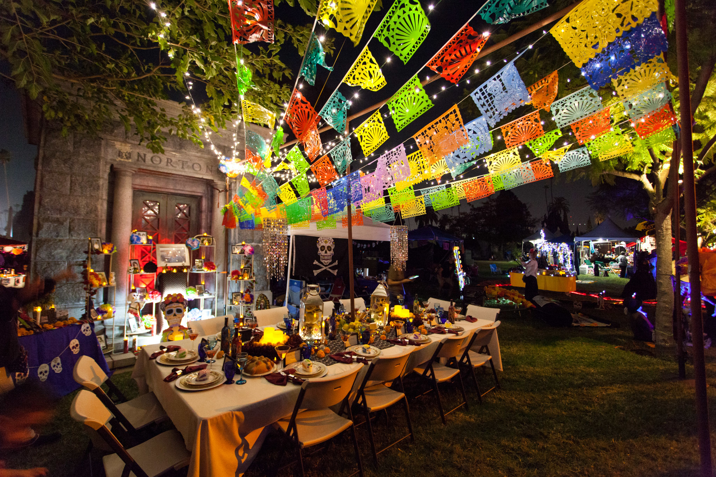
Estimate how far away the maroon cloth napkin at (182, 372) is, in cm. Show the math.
Edge pixels: (163, 380), (207, 364)
Physical size ≈ 36.8 cm
Apparent size = √((207 − 163)² + (380 − 364)²) = 47 px
Focal length ≈ 300 px
Depth = focal length × physical size / apparent size = 300 × 36.8 / 47 = 234.9 cm
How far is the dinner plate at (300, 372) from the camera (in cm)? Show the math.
Edge pixels: (291, 367), (326, 366)
Physical size ≈ 28.4 cm
Apparent size = √((326 − 291)² + (367 − 366)²) = 35 px
Depth = focal length × physical size / apparent size = 300 × 28.4 / 35 = 243.4 cm
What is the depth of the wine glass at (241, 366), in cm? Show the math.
Edge pixels: (242, 352), (240, 384)
Physical size ≈ 26.6 cm
Apparent size = √((242 − 240)² + (384 − 352)²) = 32 px
Depth = focal length × physical size / apparent size = 300 × 26.6 / 32 = 249.4 cm
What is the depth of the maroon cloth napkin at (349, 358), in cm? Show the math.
Edge pixels: (329, 356), (365, 358)
Physical size ≈ 32.6 cm
Apparent size = √((365 − 329)² + (358 − 356)²) = 36 px
Depth = focal length × physical size / apparent size = 300 × 32.6 / 36 = 271.7 cm
